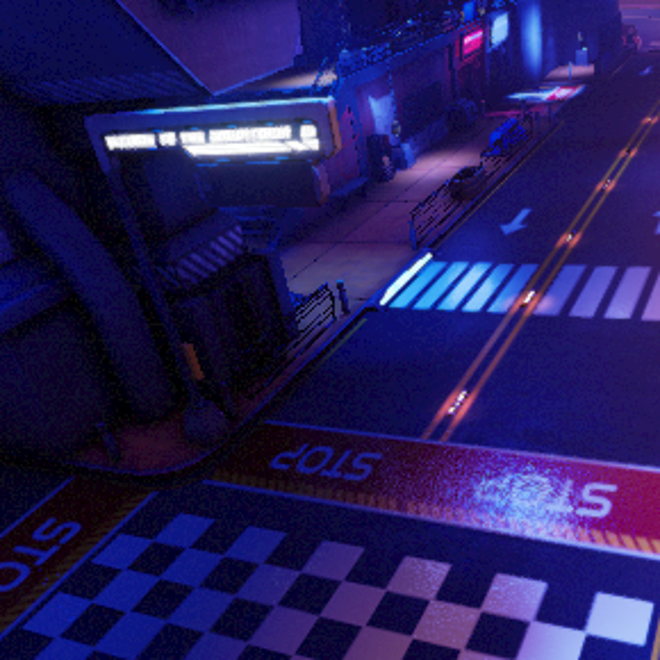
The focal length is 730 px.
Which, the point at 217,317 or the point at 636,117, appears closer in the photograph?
the point at 217,317

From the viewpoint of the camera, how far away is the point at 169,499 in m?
16.7

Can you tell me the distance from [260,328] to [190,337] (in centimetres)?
219

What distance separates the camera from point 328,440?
17.6m

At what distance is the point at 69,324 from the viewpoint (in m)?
19.0

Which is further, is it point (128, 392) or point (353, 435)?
point (128, 392)

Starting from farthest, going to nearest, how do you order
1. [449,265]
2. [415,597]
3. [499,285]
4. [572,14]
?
[572,14]
[449,265]
[499,285]
[415,597]

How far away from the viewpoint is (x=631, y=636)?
10381 mm

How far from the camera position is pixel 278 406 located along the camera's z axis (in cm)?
1960

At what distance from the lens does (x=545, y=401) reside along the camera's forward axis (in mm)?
17166

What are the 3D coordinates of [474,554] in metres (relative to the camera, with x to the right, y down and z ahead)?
(2.71, 4.19, 12.89)

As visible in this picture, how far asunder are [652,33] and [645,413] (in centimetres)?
6160

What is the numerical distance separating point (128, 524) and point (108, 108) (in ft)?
29.8

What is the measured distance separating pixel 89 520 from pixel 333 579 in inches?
251

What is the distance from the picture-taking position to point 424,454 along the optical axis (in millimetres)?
16216

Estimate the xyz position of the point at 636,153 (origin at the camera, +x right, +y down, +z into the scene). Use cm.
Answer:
(1443, -799, 3479)

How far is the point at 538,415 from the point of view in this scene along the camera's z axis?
657 inches

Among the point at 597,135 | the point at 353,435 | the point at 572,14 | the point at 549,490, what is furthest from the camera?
the point at 572,14

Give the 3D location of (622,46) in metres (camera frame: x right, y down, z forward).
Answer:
(22.50, -20.83, 58.27)

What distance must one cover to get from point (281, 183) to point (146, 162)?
19.8 feet

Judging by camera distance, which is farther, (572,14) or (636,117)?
(572,14)

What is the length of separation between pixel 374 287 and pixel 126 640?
15.2 m

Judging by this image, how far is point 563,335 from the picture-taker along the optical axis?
20034 mm
